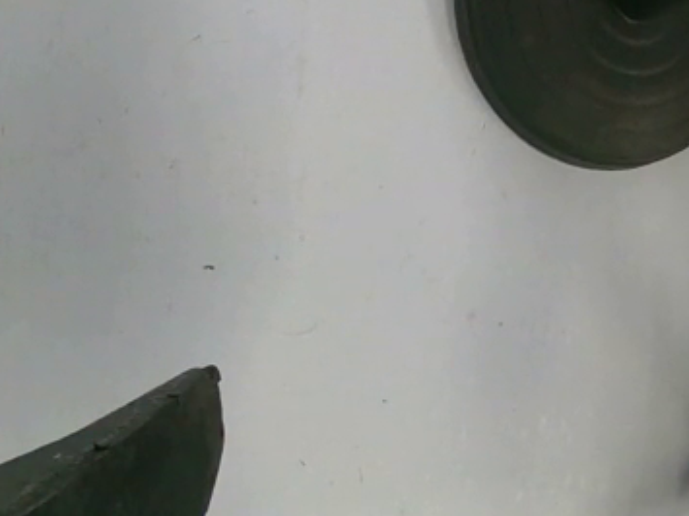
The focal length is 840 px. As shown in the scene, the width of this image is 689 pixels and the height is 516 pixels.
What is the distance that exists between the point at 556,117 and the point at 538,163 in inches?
0.76

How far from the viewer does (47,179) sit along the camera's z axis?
25.5 cm

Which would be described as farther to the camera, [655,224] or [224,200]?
[655,224]

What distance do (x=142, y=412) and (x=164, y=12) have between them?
0.166 m

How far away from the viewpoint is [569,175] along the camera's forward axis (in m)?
0.281

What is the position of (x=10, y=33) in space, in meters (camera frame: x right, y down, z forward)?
(-0.092, -0.063, 0.252)

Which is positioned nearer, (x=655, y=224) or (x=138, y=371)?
(x=138, y=371)

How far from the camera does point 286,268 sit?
268mm

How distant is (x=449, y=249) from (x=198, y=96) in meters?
0.091

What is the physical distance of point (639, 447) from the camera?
292 mm

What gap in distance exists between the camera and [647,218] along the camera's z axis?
0.942ft

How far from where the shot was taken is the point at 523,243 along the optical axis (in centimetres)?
28.0

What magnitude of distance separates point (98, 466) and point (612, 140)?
8.42 inches

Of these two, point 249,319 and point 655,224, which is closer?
point 249,319

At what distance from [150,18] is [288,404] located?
0.405 ft

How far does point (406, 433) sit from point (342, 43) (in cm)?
12.8

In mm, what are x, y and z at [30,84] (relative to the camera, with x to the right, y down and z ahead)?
(-87, -49, 253)

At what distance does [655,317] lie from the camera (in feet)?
0.950

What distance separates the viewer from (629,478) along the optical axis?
0.292m

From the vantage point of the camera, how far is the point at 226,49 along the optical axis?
0.856 feet

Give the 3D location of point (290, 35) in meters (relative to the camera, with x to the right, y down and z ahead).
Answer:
(-0.016, -0.068, 0.264)
